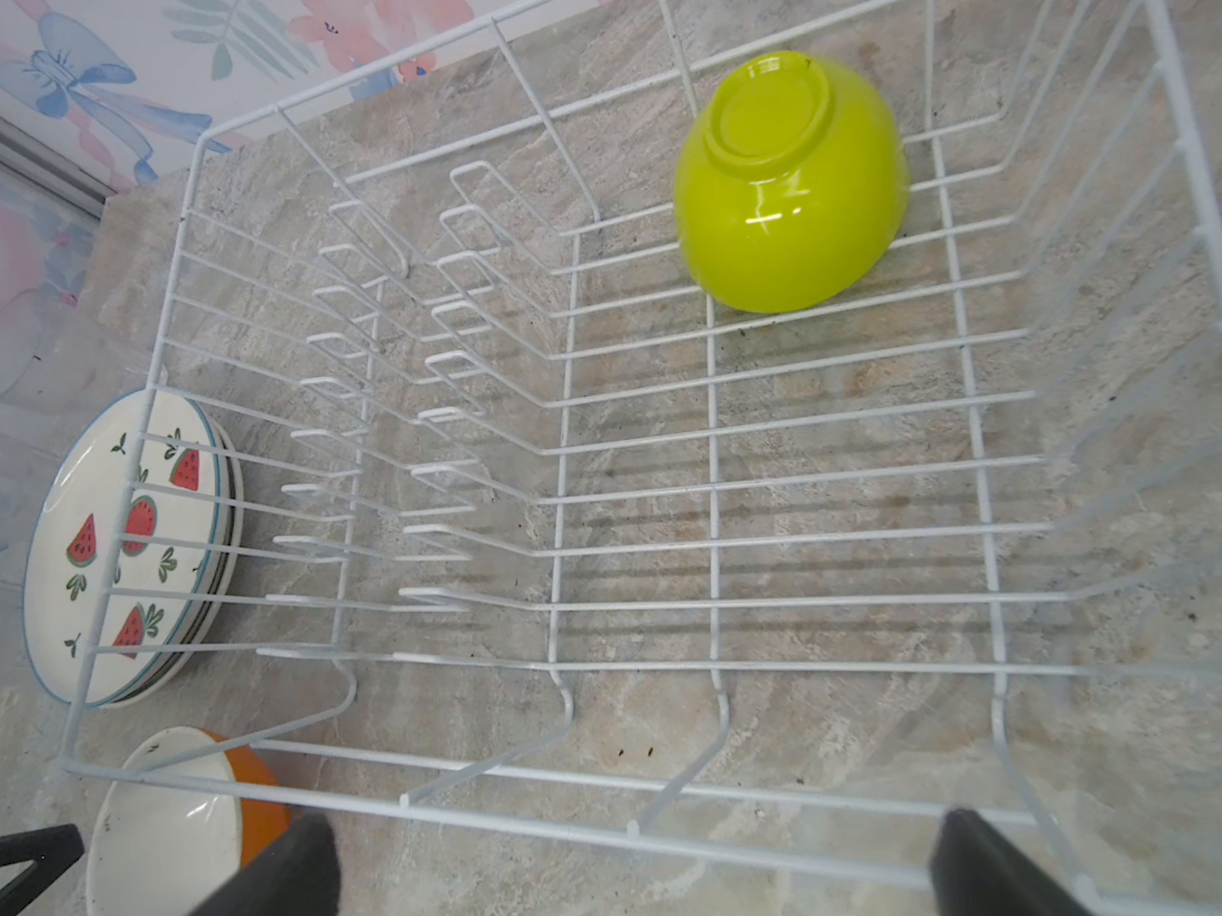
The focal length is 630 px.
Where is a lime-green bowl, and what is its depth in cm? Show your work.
Pixel: (793, 172)
Edge pixels: (674, 199), (905, 162)
Size in the image = sqrt((905 - 674)^2 + (199 - 162)^2) = 234 px
Actual size ≈ 10.1 cm
Distance = focal length * actual size / size in the image = 630 * 10.1 / 234 = 27.2 cm
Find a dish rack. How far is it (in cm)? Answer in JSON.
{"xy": [881, 550], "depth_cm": 28.2}
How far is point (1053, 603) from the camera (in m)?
0.252
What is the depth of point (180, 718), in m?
0.426
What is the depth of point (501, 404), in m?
0.387
